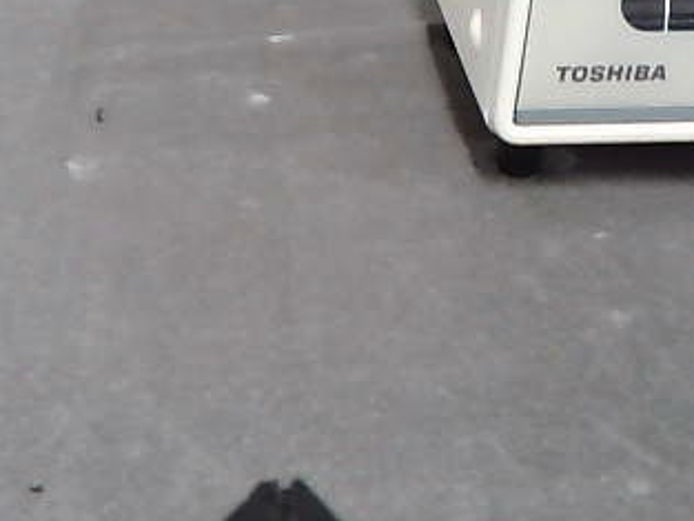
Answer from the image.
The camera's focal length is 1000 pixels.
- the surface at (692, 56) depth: 39 centimetres
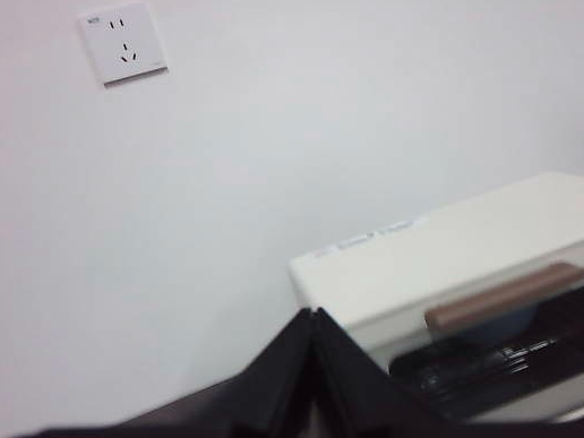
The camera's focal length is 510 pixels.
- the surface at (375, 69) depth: 71 centimetres
